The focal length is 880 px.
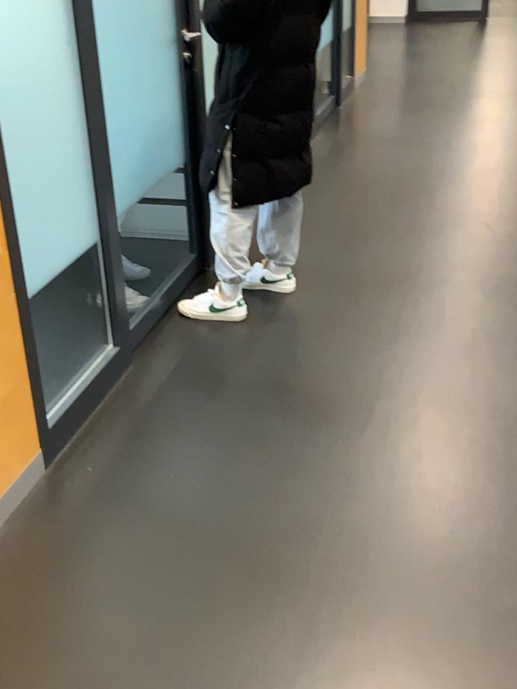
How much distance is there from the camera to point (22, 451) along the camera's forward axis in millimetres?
2465

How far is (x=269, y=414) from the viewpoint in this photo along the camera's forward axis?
9.19 feet

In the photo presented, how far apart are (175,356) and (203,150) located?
2.73 ft

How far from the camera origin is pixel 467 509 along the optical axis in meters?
2.35

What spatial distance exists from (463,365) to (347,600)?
3.91ft

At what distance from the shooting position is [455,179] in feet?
15.8

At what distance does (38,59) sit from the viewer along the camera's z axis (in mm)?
2409

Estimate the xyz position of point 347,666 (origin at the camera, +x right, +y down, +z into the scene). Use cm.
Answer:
(19, 68, 191)

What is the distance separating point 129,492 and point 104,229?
2.82 feet

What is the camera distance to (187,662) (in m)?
1.92

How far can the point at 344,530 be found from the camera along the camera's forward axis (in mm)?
2295

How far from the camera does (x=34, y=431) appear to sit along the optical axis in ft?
8.28

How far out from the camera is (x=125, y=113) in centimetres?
369

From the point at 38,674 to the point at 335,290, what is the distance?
210 cm

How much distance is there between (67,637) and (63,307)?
1.76 meters

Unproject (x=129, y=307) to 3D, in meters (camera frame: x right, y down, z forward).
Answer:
(-0.50, -0.14, 3.37)

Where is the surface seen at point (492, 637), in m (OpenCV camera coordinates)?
(0.51, 0.63, 1.97)

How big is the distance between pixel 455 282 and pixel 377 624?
1.93 meters
